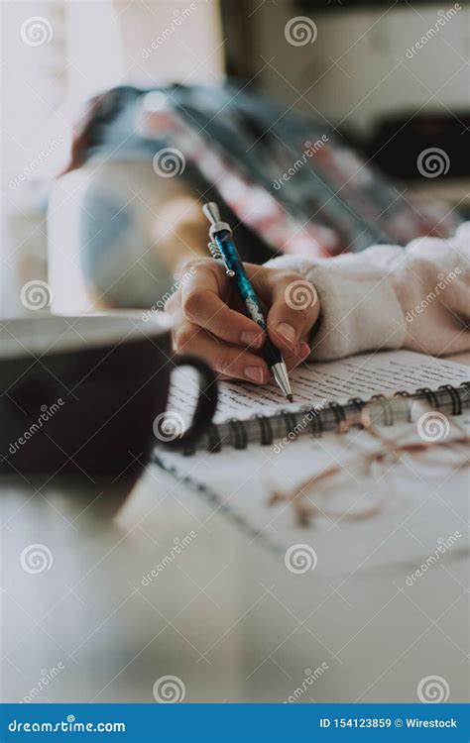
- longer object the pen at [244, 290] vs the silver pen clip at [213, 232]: The pen.
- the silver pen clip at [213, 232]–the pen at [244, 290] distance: 0.045 m.
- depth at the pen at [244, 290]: 0.693 m.
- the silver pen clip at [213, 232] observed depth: 0.711 m.
